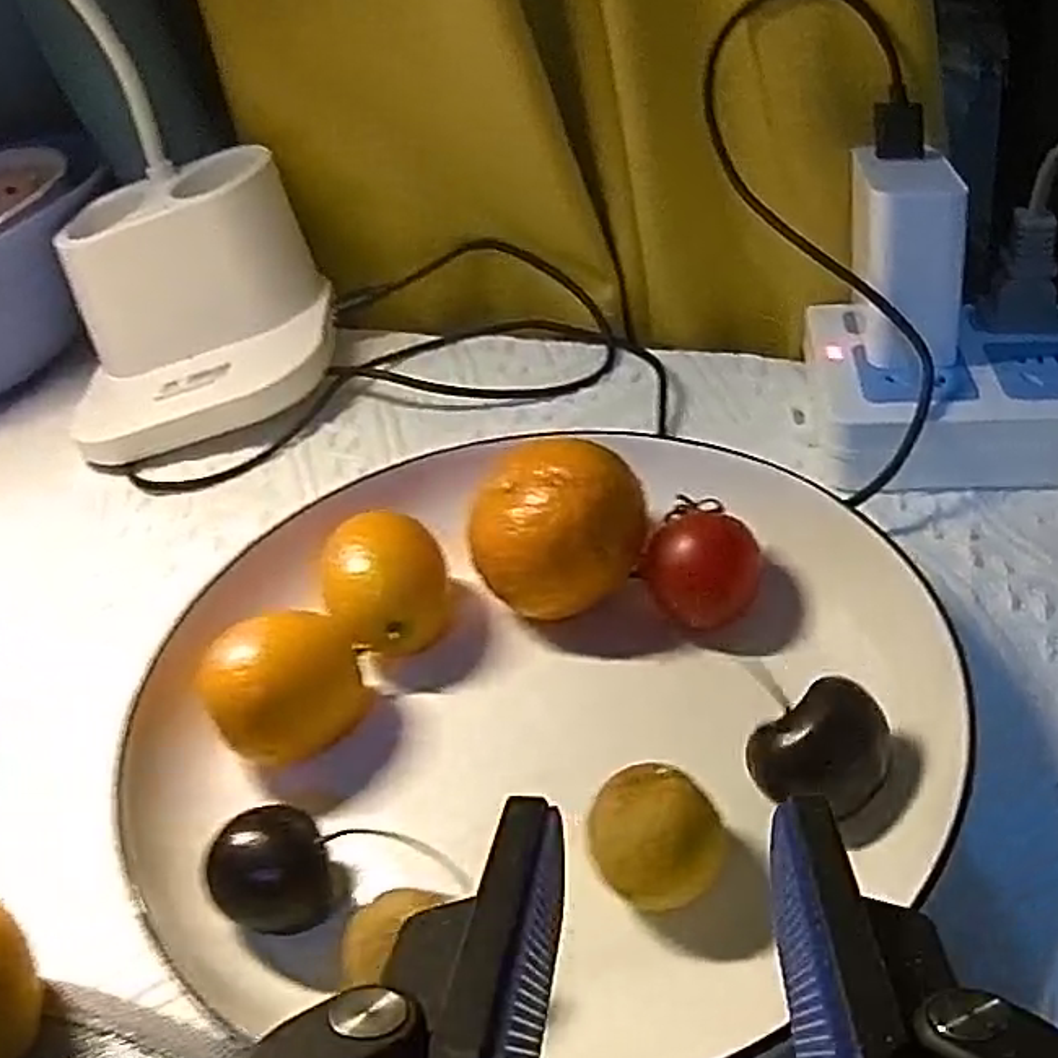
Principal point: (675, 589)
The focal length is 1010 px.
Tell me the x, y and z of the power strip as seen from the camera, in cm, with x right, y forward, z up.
9.4, 27.8, 4.6

